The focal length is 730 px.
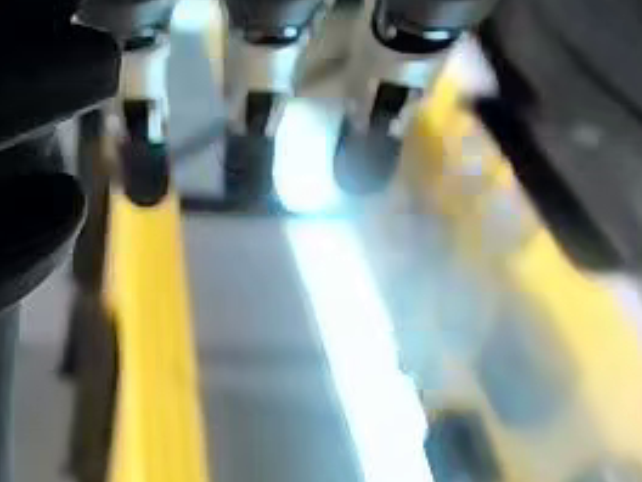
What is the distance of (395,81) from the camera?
171 millimetres

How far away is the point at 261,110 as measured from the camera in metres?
0.18

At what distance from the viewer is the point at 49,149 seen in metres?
0.08

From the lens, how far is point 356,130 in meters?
0.18

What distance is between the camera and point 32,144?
72 millimetres

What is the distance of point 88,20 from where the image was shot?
113 millimetres

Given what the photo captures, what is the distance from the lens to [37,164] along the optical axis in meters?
0.07

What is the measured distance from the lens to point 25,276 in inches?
2.75

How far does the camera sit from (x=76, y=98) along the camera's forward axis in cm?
6.8
